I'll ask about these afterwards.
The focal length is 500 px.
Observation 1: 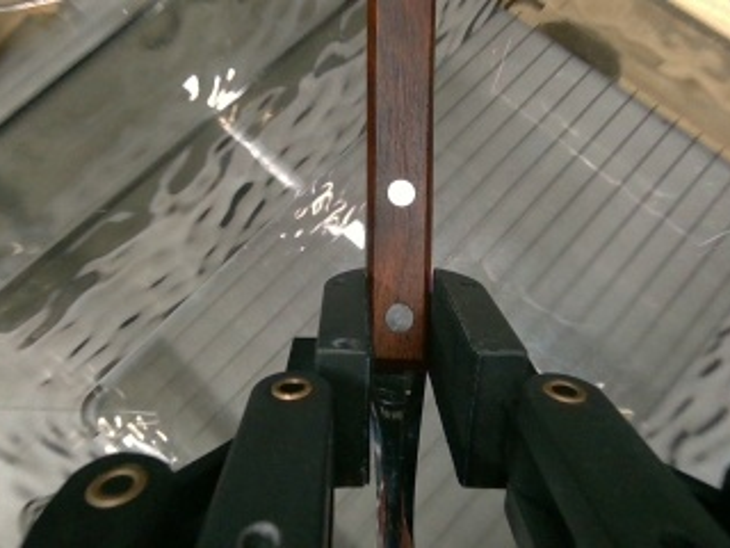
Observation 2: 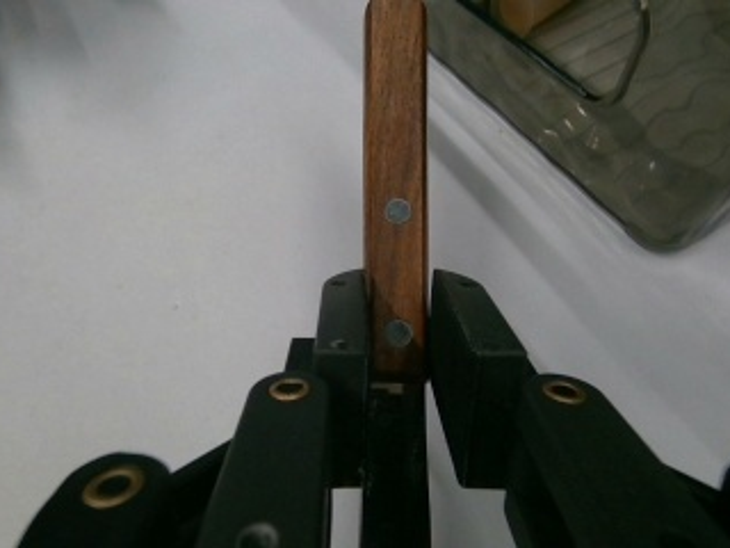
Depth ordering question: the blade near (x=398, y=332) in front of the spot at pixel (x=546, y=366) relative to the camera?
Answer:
Yes.
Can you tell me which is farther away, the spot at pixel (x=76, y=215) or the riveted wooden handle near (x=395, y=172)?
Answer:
Farther: the spot at pixel (x=76, y=215)
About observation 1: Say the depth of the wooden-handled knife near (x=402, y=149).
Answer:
The camera is 86 millimeters from the wooden-handled knife near (x=402, y=149).
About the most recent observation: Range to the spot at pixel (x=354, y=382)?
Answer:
It's roughly 72 millimeters from the lens.
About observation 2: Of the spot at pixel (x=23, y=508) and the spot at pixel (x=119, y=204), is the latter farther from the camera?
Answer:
Yes.
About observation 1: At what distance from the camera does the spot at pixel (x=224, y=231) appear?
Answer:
Approximately 173 millimeters.
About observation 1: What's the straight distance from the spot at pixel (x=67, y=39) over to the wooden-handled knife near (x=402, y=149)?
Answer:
The distance is about 211 millimeters.
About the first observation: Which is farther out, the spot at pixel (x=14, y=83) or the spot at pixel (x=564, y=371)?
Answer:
That would be the spot at pixel (x=14, y=83).
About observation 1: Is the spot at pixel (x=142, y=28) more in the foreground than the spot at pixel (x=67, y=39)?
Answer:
Yes.
